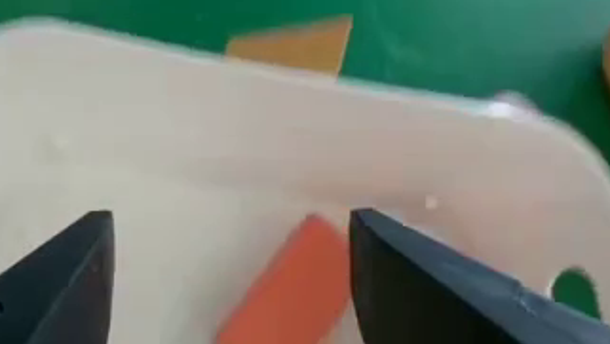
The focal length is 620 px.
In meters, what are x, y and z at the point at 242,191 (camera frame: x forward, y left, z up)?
(0.243, 0.025, -0.007)

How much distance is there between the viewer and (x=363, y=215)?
0.107m

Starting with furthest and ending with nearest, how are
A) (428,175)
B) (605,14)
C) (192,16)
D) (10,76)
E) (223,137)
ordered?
(605,14) → (192,16) → (428,175) → (223,137) → (10,76)

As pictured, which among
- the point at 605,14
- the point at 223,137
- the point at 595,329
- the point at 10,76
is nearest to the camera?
the point at 595,329

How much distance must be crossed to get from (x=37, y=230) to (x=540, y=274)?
17.0 centimetres

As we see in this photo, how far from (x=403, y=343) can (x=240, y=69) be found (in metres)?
0.108

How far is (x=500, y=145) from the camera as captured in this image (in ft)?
0.697

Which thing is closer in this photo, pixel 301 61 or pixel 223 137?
pixel 223 137

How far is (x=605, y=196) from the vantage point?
0.652 feet

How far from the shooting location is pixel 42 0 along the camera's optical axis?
251 mm

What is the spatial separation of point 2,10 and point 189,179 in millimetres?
110

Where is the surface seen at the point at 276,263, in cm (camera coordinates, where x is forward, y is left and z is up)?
(21.8, 1.1, -3.1)

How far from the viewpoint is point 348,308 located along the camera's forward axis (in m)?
0.237

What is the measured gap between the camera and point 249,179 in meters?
0.237

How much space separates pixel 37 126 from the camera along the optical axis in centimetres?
19.6

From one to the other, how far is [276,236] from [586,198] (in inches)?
4.04

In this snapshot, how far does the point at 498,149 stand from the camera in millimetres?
214

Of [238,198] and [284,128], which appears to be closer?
[284,128]

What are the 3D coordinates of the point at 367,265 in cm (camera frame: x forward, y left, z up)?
(10.2, -0.9, -1.5)

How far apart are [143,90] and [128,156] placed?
4.4 cm

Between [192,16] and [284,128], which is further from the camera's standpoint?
[192,16]

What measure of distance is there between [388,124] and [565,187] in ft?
0.185

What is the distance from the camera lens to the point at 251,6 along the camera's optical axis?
0.941ft
